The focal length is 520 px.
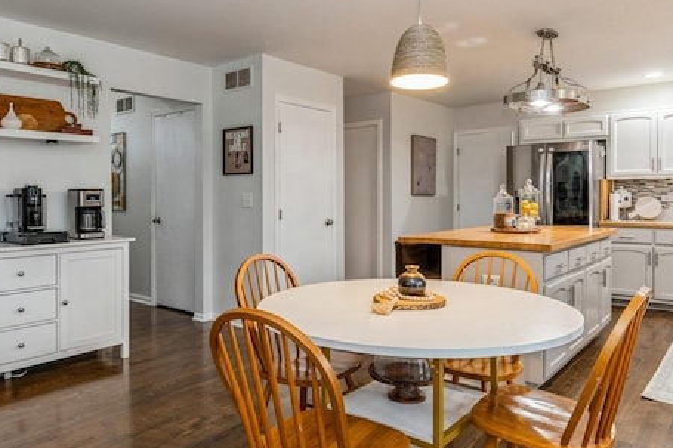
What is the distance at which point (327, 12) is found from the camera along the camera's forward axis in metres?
3.32

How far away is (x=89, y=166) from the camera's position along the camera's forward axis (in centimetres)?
387

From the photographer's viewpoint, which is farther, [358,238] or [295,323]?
[358,238]

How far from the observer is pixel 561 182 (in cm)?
582

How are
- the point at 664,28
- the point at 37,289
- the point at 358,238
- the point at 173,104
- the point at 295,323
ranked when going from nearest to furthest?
1. the point at 295,323
2. the point at 37,289
3. the point at 664,28
4. the point at 173,104
5. the point at 358,238

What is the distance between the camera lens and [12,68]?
3163 millimetres

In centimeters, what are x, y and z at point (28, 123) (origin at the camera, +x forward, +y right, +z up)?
(337, -208, 68)

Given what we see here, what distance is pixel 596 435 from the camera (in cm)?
154

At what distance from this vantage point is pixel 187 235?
4.92m

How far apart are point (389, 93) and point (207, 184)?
2.40m

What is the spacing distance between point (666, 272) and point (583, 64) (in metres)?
2.23

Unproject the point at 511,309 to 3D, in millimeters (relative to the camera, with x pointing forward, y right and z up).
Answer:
(1910, 623, -304)

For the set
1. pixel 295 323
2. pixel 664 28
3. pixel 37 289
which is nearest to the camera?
pixel 295 323

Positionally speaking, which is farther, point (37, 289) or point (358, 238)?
point (358, 238)

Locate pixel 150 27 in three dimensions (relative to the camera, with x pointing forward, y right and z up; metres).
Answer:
(3.54, -1.32, 1.39)

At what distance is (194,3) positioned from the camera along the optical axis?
3132 millimetres

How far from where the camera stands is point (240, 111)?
4455mm

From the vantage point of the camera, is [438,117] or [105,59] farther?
[438,117]

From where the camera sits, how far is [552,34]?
3.81 meters

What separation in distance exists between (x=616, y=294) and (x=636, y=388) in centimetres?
266

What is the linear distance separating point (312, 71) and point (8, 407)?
3.53m

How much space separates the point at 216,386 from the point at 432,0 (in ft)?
8.77

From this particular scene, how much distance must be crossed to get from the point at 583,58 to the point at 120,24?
379 centimetres
